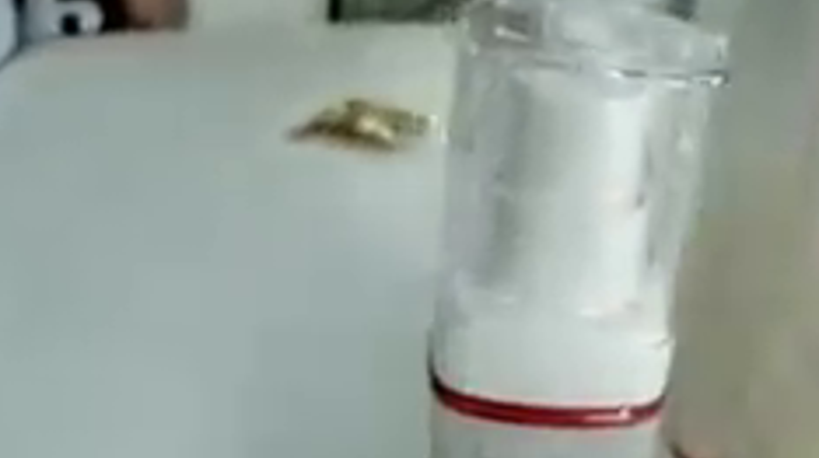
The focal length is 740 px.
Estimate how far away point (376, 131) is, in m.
0.372
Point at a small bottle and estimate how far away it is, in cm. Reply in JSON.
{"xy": [586, 89], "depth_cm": 6.9}
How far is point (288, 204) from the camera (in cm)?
29.4
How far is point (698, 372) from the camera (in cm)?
13.5
